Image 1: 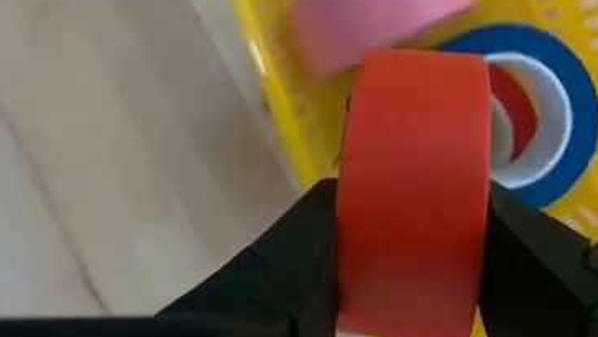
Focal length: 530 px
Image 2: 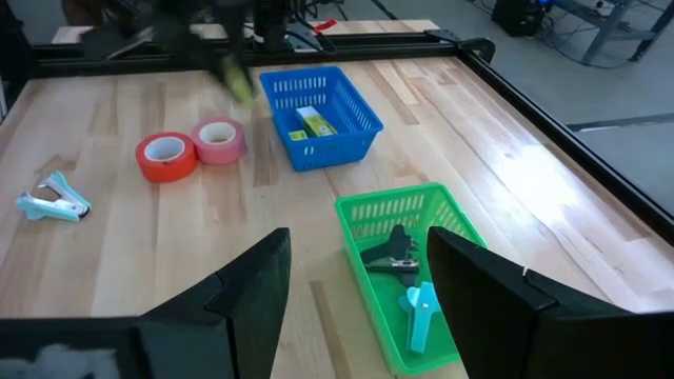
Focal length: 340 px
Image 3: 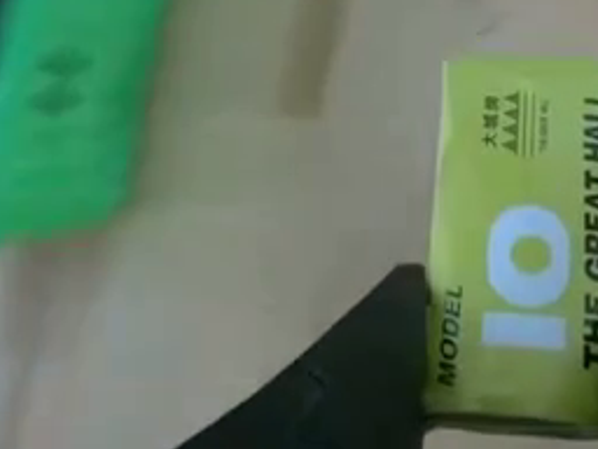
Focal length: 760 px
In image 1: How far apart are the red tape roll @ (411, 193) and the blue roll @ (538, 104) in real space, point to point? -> 91 millimeters.
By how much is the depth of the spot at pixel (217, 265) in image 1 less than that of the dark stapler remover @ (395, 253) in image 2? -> 64 millimeters.
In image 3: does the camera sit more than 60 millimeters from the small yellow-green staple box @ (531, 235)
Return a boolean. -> True
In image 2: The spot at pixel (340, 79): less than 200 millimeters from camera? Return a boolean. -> False
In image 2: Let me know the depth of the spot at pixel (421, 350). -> 263 millimeters.
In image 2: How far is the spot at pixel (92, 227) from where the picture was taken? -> 328 millimeters.
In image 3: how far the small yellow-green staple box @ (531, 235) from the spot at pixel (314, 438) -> 46 millimeters.
